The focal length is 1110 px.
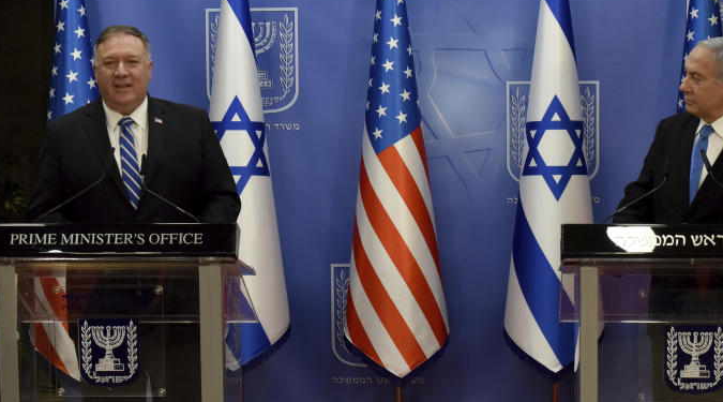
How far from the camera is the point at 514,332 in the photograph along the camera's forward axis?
442 centimetres

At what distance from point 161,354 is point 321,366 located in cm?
214

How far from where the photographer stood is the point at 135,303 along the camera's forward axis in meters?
2.68

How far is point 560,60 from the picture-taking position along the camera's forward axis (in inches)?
171

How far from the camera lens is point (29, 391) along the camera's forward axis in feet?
8.95

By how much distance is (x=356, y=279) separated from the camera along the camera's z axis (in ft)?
14.6

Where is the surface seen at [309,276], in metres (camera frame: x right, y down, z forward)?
(-0.22, 0.32, 4.77)

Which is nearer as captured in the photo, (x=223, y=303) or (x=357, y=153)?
(x=223, y=303)

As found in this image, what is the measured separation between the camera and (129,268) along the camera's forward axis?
268cm

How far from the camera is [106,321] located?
2.67 m

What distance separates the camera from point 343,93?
4720 mm

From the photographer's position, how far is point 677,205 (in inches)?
132

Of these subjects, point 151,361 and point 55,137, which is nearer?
point 151,361

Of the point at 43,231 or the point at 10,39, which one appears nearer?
the point at 43,231

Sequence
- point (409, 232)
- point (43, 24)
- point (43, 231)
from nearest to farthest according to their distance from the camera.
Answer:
point (43, 231)
point (409, 232)
point (43, 24)

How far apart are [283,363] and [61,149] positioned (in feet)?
6.07

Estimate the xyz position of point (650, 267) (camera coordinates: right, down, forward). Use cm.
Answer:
(68, 16, 260)

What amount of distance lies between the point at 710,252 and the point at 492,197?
2165 mm

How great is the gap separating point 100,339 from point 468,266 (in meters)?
2.32

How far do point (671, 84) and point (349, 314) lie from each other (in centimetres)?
165

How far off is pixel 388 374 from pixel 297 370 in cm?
55

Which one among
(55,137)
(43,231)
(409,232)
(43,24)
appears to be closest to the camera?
(43,231)

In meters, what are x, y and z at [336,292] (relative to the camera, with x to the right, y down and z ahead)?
(-0.10, 0.39, 4.76)
